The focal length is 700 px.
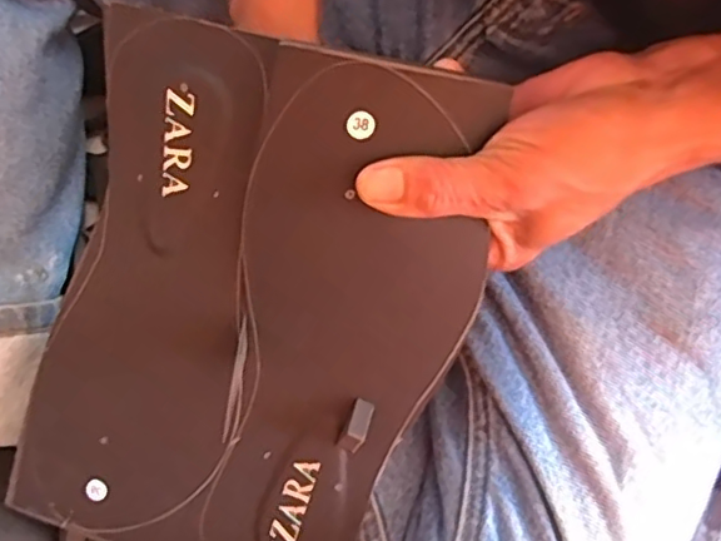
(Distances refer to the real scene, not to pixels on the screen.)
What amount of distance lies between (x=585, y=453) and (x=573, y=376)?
0.04m

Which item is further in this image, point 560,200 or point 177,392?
point 177,392

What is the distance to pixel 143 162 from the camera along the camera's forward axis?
30.3 cm

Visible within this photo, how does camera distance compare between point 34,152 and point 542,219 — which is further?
point 34,152

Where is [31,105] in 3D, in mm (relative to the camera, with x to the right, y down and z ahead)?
(-182, -91, 370)

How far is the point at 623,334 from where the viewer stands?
0.35 m

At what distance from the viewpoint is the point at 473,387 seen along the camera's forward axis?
339 millimetres

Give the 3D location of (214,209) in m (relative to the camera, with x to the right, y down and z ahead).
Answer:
(-0.064, -0.027, 0.302)

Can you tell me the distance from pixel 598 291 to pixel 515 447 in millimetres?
91

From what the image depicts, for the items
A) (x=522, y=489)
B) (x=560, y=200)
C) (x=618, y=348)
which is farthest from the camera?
(x=618, y=348)

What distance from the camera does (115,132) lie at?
11.93 inches

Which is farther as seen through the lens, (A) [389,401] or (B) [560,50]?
(B) [560,50]

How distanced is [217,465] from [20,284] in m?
0.15

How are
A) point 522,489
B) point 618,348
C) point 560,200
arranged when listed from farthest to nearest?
point 618,348 > point 522,489 > point 560,200

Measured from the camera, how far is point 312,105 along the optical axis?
0.27 meters

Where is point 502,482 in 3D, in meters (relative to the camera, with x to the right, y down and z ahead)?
(0.060, 0.092, 0.314)

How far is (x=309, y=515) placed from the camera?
326mm

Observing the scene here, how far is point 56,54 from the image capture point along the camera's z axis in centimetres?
38.7

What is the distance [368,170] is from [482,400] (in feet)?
0.42

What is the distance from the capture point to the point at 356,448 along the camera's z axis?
0.32m

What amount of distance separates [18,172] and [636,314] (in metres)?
0.33

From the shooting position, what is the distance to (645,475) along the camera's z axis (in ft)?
1.06

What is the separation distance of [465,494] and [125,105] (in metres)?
0.23
